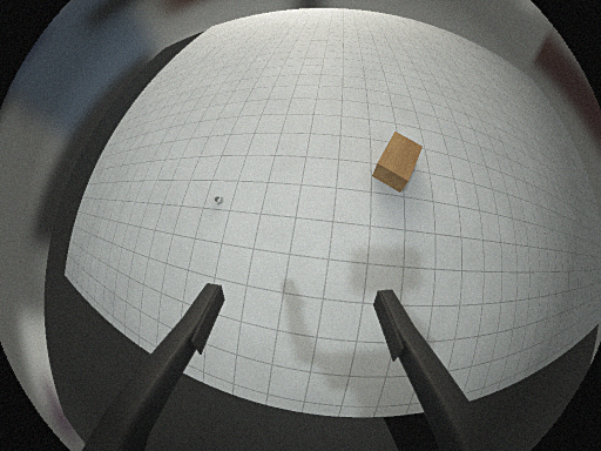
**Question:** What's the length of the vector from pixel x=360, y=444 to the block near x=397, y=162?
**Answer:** approx 53.8 inches

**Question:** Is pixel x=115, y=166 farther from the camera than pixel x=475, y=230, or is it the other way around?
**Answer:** pixel x=115, y=166

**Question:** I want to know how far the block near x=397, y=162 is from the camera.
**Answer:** Roughly 6.9 inches.

